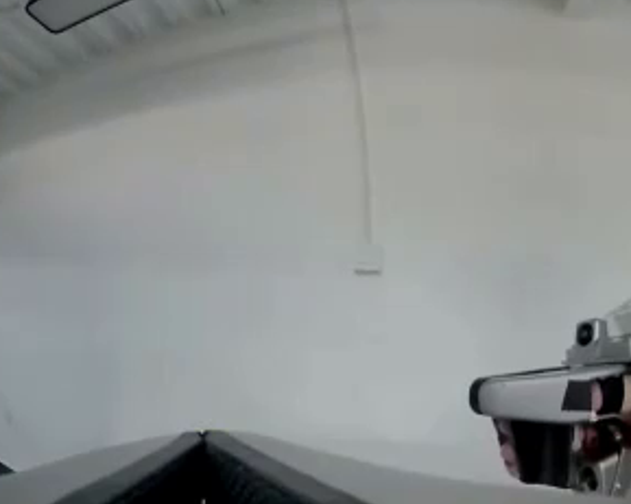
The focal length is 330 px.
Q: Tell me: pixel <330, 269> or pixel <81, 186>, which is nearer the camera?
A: pixel <330, 269>
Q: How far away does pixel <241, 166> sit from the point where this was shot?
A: about 1.29 m
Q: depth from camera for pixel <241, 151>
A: about 1.31 m
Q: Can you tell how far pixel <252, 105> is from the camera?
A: about 1.35 m
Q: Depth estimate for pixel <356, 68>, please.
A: about 1.33 m
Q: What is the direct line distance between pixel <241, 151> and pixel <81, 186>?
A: about 0.87 m
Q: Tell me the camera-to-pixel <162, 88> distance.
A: about 1.43 m
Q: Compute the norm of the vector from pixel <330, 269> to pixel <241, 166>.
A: about 0.54 m
